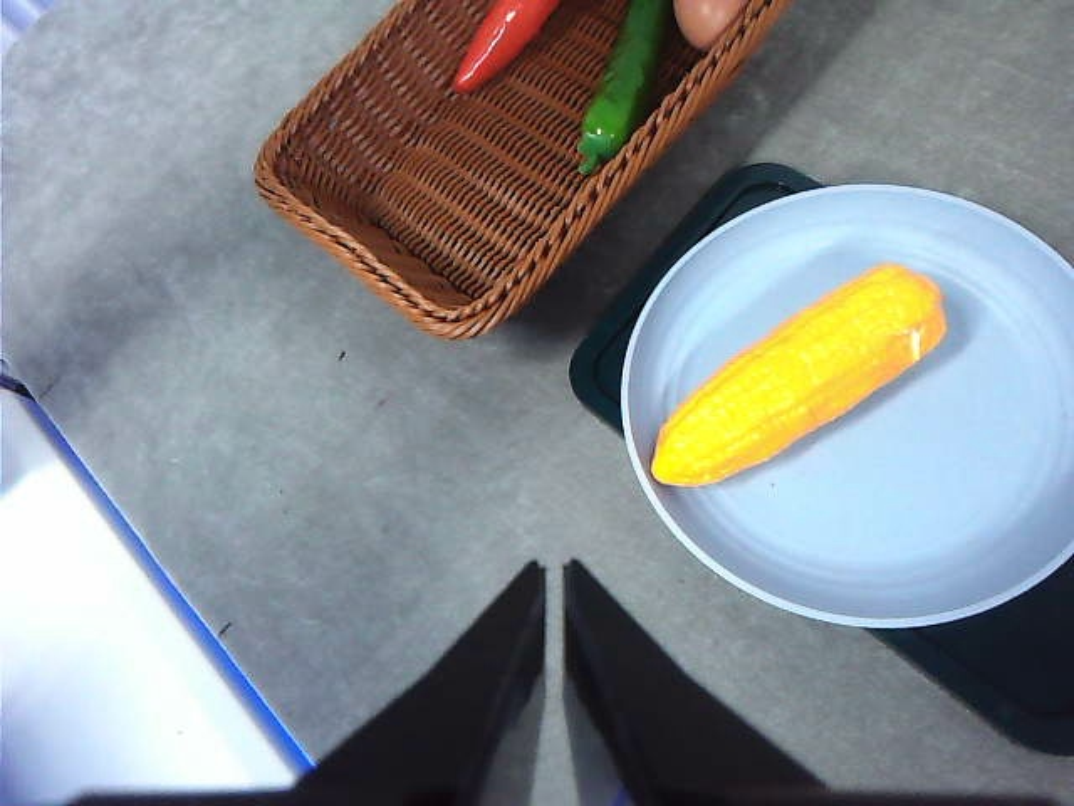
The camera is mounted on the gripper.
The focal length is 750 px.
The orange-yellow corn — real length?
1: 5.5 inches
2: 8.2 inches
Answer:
1: 5.5 inches
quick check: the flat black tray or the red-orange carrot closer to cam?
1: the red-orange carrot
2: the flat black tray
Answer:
2: the flat black tray
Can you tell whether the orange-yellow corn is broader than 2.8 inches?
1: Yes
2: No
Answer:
2: No
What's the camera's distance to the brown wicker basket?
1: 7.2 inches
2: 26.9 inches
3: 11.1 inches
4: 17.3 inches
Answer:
4: 17.3 inches
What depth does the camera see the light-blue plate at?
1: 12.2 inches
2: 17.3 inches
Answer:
1: 12.2 inches
